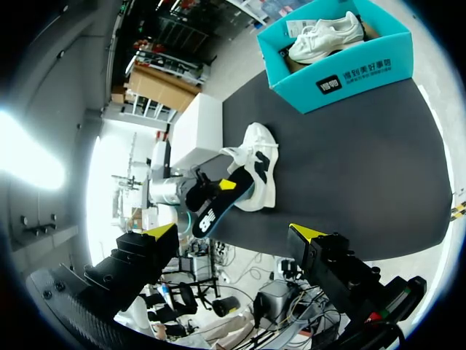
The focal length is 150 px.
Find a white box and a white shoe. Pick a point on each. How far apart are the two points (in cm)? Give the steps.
White box: at (198, 131), depth ≈ 63.9 cm
White shoe: at (258, 152), depth ≈ 44.9 cm
Offset across the image ≈ 25.4 cm
Depth offset = 63.9 - 44.9 = 19.0 cm
Total distance = √(offset across the image² + depth offset²) = √(25.4² + 19.0²) = 31.7 cm
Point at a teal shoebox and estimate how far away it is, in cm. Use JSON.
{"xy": [332, 74], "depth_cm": 23.1}
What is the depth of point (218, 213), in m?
0.352
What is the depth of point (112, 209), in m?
1.222
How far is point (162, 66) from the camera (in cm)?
250.3
